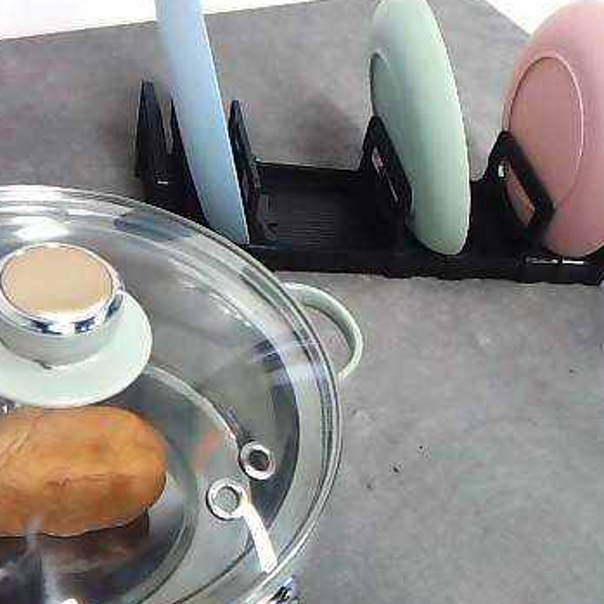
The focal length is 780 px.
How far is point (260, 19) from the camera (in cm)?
88.6
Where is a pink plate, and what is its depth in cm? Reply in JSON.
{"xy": [577, 125], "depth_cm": 59.7}
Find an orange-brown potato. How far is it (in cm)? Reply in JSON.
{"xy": [57, 468], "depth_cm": 35.0}
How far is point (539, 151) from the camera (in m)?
0.66
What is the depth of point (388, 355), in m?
0.59
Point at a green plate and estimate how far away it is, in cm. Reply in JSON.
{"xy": [417, 116], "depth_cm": 54.1}
